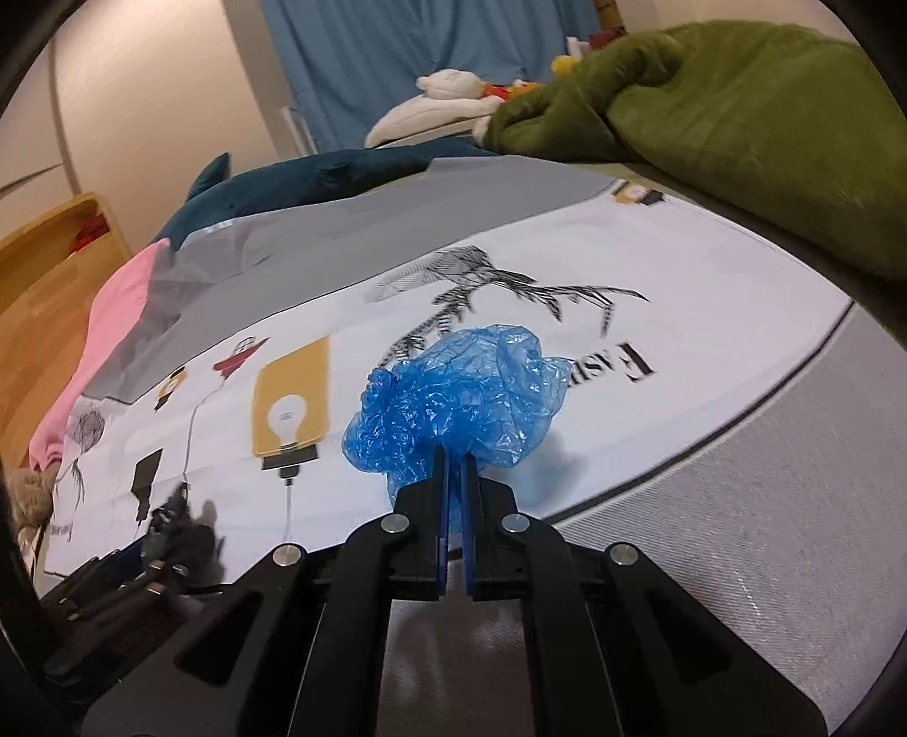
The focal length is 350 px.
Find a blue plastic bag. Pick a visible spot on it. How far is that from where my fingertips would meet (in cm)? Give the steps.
Where the fingertips would meet: at (456, 468), depth ≈ 12.9 cm
Blue plastic bag: at (483, 392), depth ≈ 12.3 cm
Ahead = object depth - fingertip depth = 12.3 - 12.9 = -0.6 cm
Right of the fingertips ≈ 0.9 cm
Down from the fingertips ≈ -2.9 cm
Straight-line distance = √(ahead² + right² + down²) = √((-0.6)² + 0.9² + (-2.9)²) = 3.1 cm
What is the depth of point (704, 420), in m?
0.129
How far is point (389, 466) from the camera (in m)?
0.124
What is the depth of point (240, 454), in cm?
19.2
